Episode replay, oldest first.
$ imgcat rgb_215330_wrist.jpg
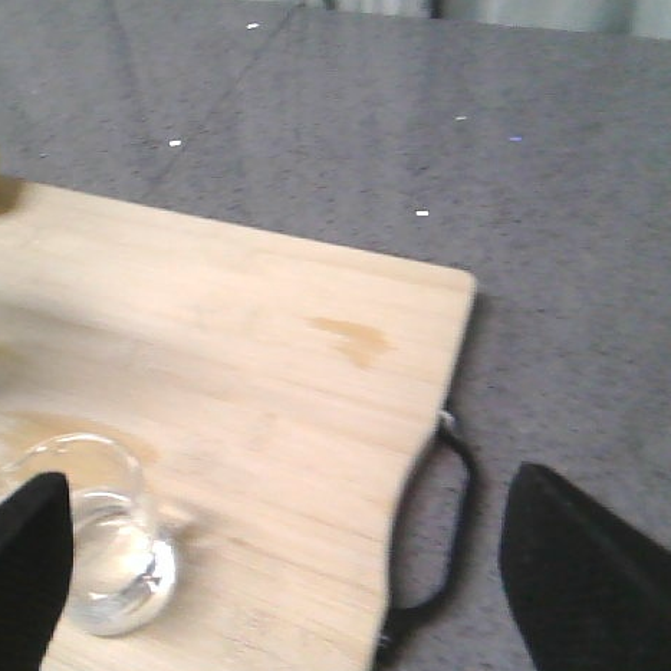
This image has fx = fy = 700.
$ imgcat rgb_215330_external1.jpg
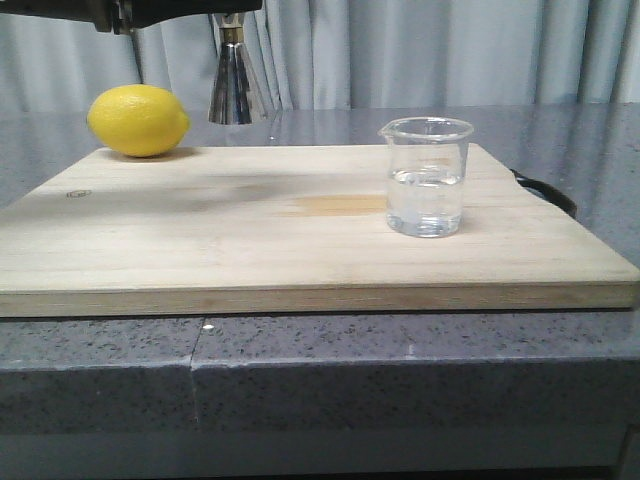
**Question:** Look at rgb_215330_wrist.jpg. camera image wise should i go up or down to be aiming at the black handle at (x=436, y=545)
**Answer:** Down.

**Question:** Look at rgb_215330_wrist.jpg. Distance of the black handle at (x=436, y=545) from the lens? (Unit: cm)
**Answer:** ~28.1 centimeters.

